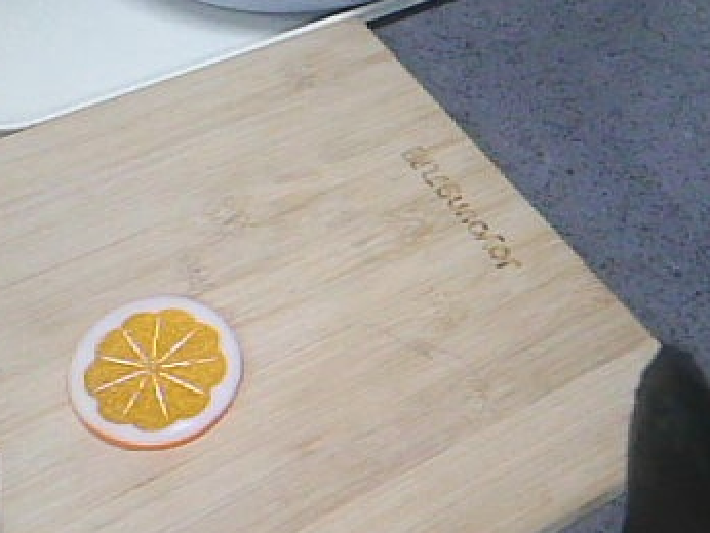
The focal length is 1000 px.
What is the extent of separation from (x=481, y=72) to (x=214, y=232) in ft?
0.508

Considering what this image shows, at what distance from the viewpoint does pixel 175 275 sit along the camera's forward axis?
0.364 m

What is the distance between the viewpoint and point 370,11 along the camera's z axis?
0.465m

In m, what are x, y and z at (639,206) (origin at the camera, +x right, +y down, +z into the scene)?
(0.114, -0.024, 0.408)

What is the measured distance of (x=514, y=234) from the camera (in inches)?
14.94

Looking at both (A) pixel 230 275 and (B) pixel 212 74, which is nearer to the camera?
(A) pixel 230 275

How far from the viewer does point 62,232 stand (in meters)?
0.375

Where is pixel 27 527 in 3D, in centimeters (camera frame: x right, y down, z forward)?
(-9.9, 7.9, 30.4)

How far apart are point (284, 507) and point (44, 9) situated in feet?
0.933

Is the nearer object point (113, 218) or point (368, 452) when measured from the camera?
point (368, 452)

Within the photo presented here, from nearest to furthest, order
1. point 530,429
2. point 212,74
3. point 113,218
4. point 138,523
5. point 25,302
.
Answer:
point 138,523
point 530,429
point 25,302
point 113,218
point 212,74

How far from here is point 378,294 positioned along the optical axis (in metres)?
0.362

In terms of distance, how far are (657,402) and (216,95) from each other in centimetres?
34.3

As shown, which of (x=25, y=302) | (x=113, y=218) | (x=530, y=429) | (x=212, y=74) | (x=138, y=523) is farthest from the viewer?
(x=212, y=74)

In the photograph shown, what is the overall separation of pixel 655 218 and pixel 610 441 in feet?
0.371

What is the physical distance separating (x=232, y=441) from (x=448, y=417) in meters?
0.071

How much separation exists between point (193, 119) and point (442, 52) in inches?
4.87

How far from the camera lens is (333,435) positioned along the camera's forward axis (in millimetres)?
328

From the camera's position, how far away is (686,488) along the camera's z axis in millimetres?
98

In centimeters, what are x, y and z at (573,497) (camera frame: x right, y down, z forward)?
(6.8, 7.2, 31.9)

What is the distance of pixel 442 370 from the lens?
1.129ft

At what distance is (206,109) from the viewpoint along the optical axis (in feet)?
1.373
